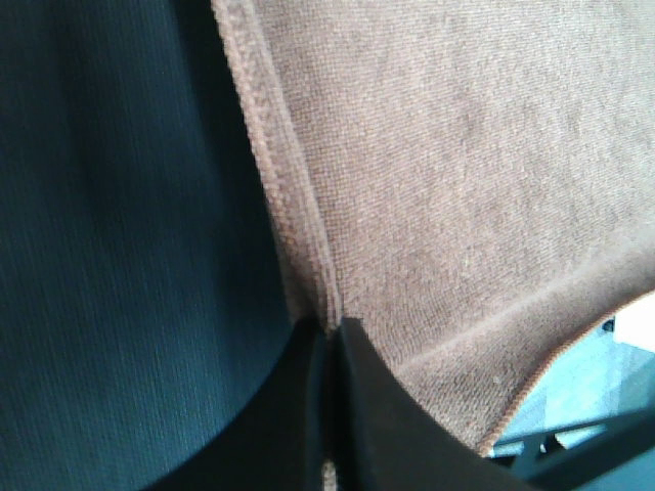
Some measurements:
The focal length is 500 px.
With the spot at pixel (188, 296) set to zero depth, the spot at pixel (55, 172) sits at -0.023 metres.
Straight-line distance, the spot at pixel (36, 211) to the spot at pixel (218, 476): 0.095 metres.
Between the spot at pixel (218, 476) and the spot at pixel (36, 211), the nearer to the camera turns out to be the spot at pixel (218, 476).
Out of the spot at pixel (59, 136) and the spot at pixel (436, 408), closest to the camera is the spot at pixel (59, 136).
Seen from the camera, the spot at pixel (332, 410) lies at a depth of 0.105 metres.
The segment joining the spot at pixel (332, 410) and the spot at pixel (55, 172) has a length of 0.090 metres.
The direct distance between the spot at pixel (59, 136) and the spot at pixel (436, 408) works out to 0.138 metres.
